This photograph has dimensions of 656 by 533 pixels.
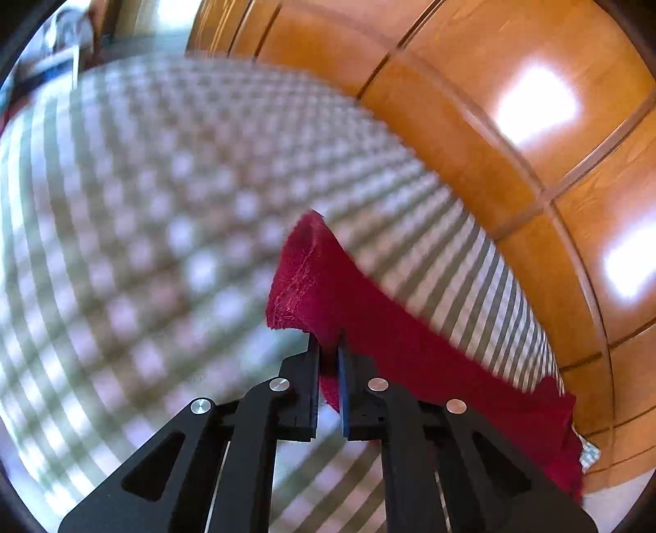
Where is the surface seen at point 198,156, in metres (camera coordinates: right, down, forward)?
(-0.106, -0.098, 0.175)

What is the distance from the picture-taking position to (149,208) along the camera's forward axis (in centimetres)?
13.6

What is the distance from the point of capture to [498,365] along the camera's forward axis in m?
0.243

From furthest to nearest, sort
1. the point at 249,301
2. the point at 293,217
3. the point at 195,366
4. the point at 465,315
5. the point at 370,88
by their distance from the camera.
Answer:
1. the point at 370,88
2. the point at 465,315
3. the point at 293,217
4. the point at 249,301
5. the point at 195,366

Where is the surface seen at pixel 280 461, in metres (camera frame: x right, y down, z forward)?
(-0.025, 0.102, 0.108)

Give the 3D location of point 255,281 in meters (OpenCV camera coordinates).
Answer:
(-0.044, 0.005, 0.153)

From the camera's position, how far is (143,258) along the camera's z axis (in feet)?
0.400

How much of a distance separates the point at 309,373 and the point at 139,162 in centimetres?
19.7

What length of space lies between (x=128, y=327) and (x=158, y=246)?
0.175 ft

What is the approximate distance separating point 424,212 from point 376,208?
88 millimetres

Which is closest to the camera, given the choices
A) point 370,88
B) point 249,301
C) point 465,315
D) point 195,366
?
point 195,366

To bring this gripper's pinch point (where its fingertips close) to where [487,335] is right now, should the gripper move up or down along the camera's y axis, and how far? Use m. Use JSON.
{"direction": "down", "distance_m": 0.039}

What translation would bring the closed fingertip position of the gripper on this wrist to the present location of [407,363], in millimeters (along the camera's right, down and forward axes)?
(61, 31, 42)

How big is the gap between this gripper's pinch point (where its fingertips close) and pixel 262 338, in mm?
37

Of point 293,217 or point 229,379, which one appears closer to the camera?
point 229,379

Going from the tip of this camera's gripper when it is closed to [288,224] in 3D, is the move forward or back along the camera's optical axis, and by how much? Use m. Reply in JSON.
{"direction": "forward", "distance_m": 0.057}

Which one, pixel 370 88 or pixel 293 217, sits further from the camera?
pixel 370 88

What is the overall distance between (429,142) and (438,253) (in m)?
0.262

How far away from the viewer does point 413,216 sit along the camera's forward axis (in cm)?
28.3

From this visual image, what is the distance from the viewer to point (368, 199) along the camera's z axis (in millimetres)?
256

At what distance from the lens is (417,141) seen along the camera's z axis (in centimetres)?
41.3

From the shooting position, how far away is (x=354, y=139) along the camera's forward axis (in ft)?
1.016

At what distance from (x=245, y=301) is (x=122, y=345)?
0.078 meters

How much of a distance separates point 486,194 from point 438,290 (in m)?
0.271

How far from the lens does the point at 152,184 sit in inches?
5.65

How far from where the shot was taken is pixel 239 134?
0.692 ft

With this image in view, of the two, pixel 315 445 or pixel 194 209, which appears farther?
pixel 194 209
